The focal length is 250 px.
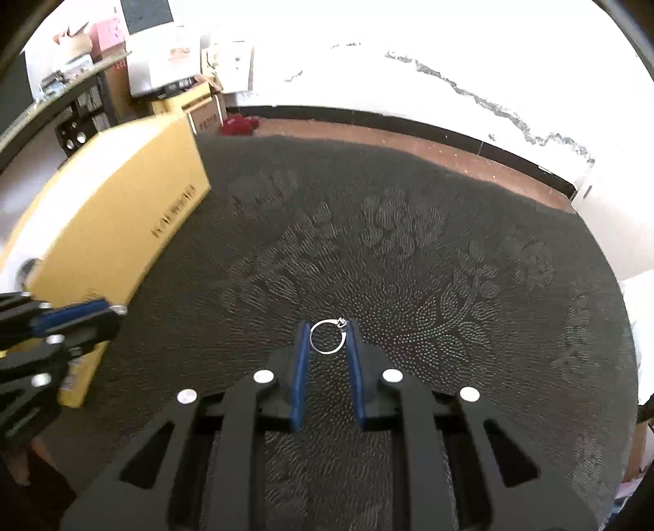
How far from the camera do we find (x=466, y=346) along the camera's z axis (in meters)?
0.17

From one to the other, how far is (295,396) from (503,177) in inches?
61.02

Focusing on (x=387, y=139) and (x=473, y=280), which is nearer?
(x=473, y=280)

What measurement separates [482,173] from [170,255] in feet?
4.67

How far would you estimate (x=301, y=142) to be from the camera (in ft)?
1.12

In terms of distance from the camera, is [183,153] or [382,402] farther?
[183,153]

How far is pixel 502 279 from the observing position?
8.11 inches

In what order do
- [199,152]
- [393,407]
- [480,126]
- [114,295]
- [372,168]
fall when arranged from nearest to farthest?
[393,407] → [114,295] → [372,168] → [199,152] → [480,126]

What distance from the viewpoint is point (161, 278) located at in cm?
20.4

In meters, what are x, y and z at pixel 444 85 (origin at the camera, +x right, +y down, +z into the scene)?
(0.620, -0.983, 0.972)

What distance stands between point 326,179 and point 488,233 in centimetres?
20.0

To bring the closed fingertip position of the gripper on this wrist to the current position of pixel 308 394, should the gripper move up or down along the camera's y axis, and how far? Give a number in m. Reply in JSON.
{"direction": "down", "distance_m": 0.049}

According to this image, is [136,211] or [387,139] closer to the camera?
[136,211]

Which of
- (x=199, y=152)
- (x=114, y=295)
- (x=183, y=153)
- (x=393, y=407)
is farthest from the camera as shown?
(x=199, y=152)

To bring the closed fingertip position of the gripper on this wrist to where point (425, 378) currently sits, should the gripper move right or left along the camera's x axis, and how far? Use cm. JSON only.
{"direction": "right", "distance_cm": 6.8}

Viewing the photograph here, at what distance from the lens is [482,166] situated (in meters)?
1.15

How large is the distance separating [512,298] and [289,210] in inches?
9.56

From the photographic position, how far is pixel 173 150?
7.57 inches

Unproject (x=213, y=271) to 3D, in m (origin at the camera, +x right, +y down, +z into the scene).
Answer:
(-0.104, 0.003, 0.209)

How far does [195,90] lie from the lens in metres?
0.91

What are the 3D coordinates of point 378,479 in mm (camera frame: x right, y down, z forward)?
(33, 138, 117)

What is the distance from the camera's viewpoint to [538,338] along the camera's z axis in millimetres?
167

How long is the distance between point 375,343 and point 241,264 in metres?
0.13

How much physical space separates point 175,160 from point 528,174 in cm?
179.1

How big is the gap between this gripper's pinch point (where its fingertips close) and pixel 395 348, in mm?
68

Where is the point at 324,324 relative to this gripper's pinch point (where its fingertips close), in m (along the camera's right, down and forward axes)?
(-0.004, 0.006, 0.054)

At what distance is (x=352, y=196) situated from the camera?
26.6cm
